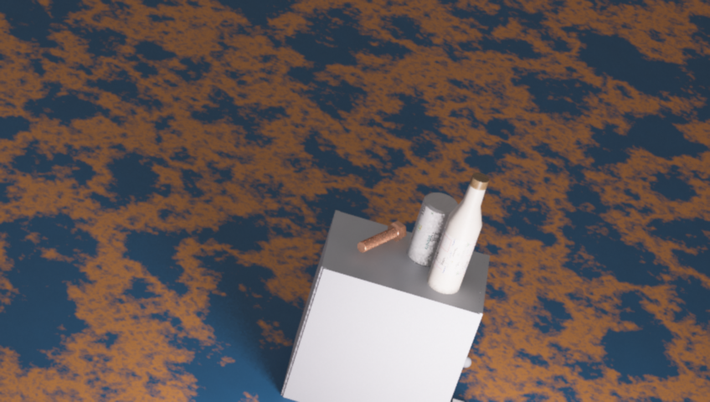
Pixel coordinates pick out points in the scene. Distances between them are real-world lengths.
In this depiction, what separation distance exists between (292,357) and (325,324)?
11.4cm

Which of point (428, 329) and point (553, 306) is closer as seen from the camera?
point (428, 329)

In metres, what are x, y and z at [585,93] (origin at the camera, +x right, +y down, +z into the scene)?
(0.559, -0.261, 5.056)

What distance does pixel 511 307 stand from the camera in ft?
13.838

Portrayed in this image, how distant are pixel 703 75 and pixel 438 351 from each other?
73.30 inches

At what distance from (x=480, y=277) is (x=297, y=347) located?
1.149ft

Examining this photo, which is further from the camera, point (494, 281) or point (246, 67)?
point (246, 67)

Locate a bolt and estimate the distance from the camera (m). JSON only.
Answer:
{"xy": [383, 237], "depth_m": 3.722}

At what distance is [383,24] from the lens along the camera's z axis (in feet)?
16.638

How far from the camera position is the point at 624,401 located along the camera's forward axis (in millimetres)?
4055

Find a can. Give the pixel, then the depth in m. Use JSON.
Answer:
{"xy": [429, 228], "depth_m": 3.673}

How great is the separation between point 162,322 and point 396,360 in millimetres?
464

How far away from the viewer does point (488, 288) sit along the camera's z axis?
13.955ft

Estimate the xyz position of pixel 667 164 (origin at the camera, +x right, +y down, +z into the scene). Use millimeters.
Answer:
(731, -85, 4873)

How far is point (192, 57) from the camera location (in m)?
4.703

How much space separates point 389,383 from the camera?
12.287 feet

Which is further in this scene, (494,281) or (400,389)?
(494,281)

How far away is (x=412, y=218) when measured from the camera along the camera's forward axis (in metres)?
4.395

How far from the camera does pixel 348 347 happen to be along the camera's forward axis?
371.5 centimetres
